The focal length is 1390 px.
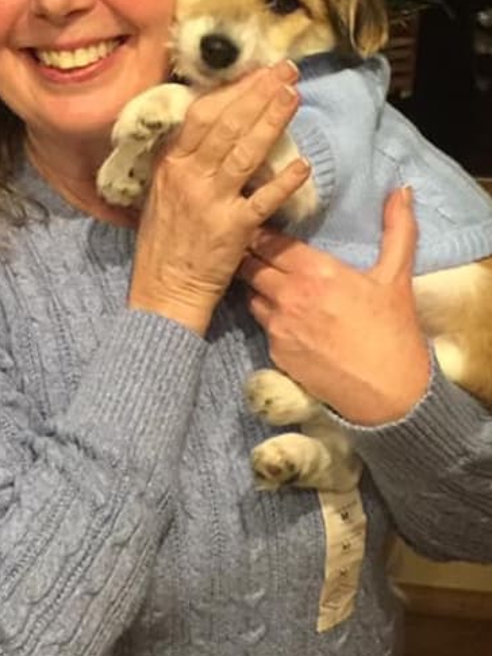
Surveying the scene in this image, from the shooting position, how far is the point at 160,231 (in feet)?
3.42

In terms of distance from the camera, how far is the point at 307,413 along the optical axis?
1.09 meters

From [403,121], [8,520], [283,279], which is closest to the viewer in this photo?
[8,520]

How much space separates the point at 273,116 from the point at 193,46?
180 mm

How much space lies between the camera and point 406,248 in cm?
120

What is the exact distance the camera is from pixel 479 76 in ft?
11.5

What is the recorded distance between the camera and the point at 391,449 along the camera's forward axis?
43.1 inches

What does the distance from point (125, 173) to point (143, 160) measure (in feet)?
0.06

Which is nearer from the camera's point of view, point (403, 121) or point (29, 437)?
point (29, 437)

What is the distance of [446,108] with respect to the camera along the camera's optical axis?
3.53 metres

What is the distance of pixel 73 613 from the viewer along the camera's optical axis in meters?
0.95

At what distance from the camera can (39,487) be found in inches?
38.2

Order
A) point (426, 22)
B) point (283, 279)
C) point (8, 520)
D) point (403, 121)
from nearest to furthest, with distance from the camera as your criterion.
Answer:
point (8, 520) → point (283, 279) → point (403, 121) → point (426, 22)

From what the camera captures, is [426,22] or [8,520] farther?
[426,22]

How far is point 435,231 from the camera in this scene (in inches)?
51.0

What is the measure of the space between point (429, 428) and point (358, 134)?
11.8 inches

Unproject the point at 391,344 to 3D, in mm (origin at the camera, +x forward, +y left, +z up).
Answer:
(1110, -115, -12)

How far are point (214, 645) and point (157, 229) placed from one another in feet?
1.08

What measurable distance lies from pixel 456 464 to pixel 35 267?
37 cm

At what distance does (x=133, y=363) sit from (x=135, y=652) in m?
0.24

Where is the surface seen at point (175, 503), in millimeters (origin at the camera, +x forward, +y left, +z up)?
(1046, 53, -131)

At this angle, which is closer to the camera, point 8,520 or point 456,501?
point 8,520

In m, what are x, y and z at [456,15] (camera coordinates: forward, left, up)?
(3.45, -0.52, 0.78)
